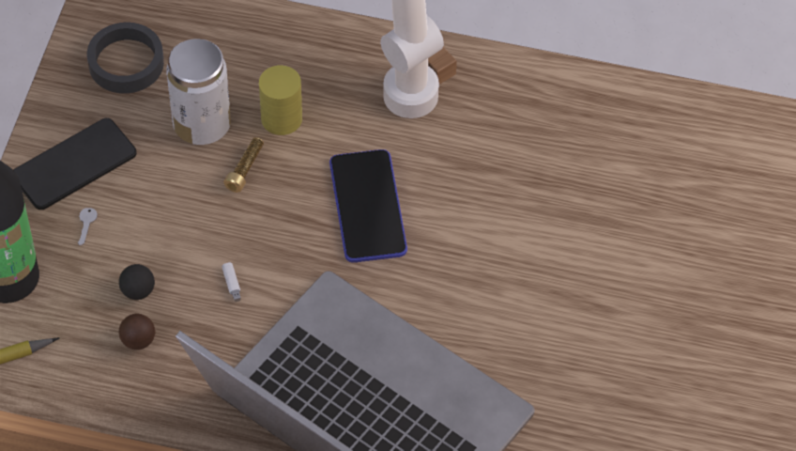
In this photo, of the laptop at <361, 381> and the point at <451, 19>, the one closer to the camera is the laptop at <361, 381>.
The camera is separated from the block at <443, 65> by 299 cm.
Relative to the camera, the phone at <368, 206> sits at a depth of 289 cm.
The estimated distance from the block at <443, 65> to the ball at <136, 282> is 49 cm.
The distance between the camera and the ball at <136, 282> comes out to 279 cm.
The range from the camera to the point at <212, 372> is 262 cm.
